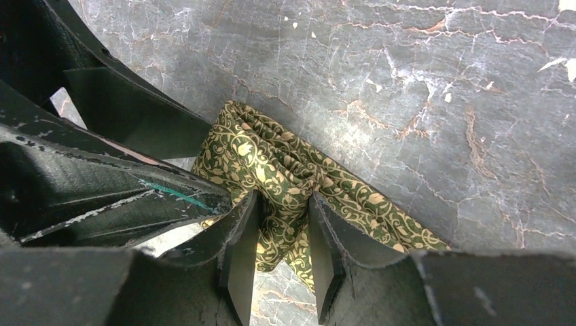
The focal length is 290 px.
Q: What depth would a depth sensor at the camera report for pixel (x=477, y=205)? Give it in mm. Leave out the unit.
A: 128
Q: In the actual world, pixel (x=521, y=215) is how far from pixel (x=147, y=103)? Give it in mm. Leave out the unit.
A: 187
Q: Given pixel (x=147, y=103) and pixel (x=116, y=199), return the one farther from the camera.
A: pixel (x=147, y=103)
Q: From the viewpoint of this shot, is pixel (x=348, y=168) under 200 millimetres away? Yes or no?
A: yes
